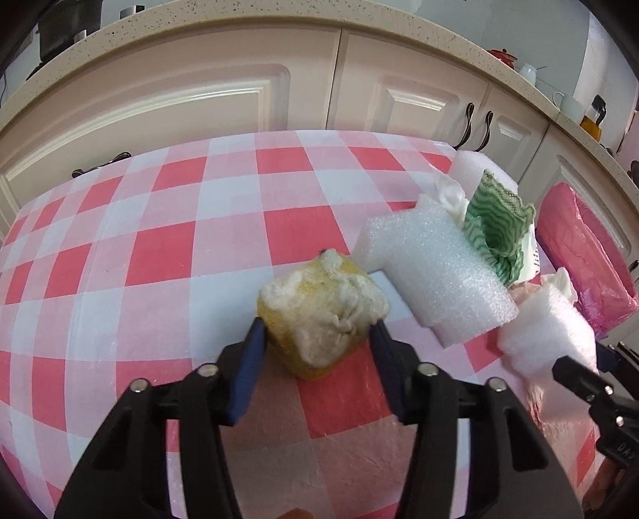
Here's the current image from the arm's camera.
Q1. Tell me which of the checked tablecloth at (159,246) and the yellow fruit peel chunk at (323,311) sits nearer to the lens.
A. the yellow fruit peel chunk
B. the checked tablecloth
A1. A

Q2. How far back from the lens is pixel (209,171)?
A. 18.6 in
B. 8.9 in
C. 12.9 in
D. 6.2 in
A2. B

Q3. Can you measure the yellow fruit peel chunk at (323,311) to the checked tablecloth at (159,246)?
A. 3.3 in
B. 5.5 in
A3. B

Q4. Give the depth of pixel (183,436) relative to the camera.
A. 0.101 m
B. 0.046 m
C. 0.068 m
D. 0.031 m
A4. B

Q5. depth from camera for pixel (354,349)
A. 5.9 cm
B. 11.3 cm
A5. B

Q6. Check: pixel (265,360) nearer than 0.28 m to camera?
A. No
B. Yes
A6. B

